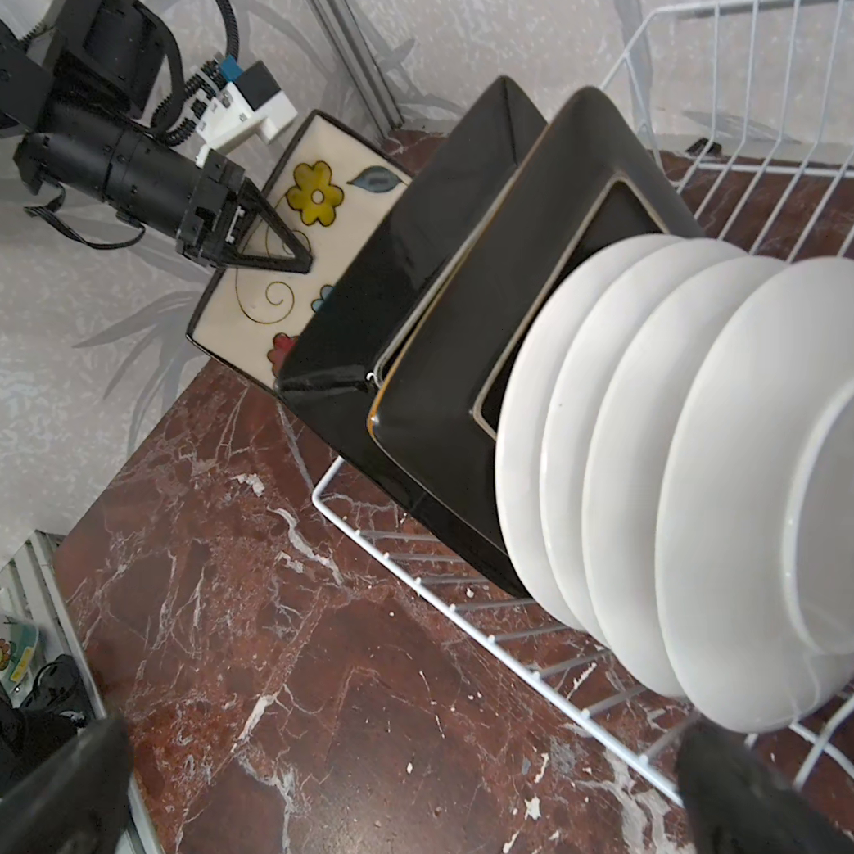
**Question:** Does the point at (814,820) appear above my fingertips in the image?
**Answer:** No.

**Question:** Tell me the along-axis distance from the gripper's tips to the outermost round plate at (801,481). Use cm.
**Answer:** 11.2 cm or so.

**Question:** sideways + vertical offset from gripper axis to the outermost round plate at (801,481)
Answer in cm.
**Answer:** Go 15.3 cm to the right and 2.1 cm down.

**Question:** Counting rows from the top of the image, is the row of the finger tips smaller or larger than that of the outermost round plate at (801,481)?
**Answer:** The row number is larger for the finger tips.

